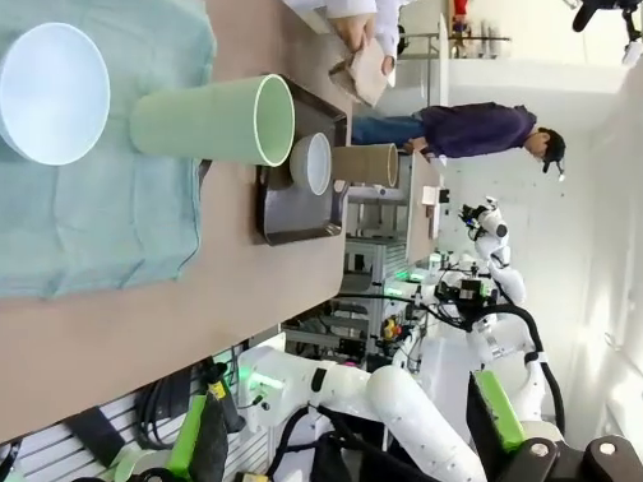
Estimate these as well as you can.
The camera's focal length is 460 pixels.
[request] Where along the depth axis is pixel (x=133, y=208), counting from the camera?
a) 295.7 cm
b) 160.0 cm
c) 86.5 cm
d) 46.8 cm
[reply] d
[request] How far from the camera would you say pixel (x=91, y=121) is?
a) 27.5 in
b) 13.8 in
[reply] b
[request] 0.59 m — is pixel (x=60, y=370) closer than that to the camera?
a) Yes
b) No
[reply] a
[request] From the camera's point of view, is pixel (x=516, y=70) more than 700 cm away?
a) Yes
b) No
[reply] b
